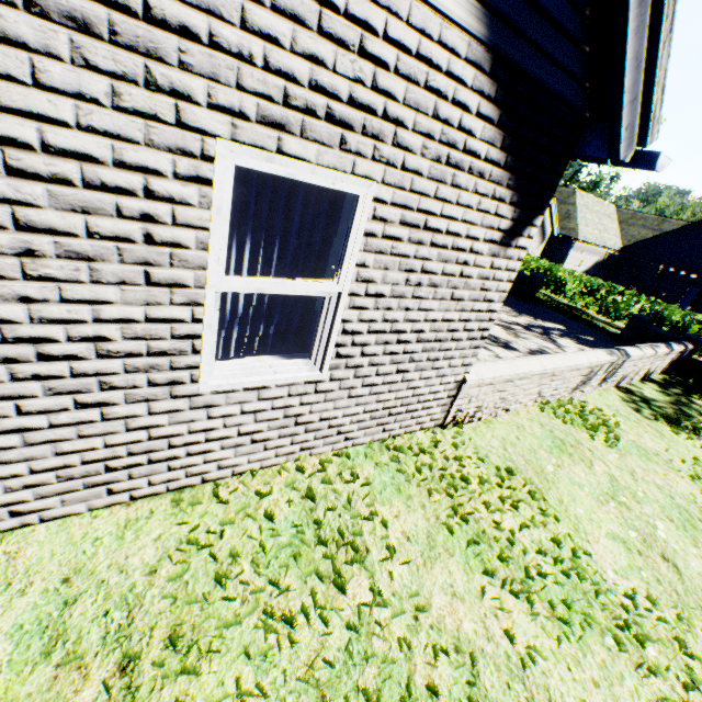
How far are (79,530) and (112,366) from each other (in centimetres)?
128

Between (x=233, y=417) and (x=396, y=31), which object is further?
(x=233, y=417)

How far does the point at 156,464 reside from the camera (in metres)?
2.63

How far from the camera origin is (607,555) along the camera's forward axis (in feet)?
11.4

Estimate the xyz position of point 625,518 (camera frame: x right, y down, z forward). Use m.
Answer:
(3.11, 1.89, 3.97)

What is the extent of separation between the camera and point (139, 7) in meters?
1.44

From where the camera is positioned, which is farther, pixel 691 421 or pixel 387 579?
pixel 691 421

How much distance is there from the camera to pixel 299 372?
295 cm

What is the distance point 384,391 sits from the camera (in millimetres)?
3615

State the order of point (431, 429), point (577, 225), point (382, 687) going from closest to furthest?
point (382, 687) < point (431, 429) < point (577, 225)

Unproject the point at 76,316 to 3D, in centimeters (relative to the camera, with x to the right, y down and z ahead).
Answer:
(-147, -19, 188)

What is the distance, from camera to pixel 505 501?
12.2ft

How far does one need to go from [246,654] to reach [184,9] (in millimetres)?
3281

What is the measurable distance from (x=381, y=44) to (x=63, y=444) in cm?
304

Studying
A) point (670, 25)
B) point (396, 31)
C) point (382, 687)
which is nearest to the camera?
point (396, 31)

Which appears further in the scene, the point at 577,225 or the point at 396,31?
the point at 577,225

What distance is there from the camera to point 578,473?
449cm

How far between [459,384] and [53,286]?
153 inches

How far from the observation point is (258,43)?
5.56 ft

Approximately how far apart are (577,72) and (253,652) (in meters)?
4.70

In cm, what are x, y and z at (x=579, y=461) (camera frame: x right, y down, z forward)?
(308, 148, 472)

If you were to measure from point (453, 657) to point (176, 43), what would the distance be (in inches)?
150

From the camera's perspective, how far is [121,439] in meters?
2.38
